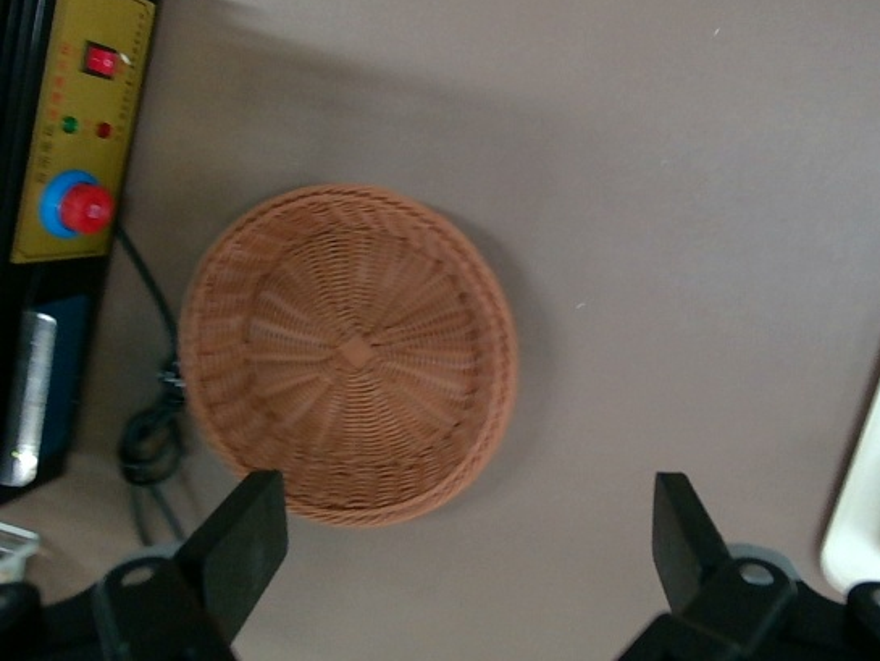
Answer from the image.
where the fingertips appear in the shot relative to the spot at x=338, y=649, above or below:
above
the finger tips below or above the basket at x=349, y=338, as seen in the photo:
below
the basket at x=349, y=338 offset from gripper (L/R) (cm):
14.0 to the left
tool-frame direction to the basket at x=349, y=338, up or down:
down
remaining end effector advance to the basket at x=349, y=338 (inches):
15.6
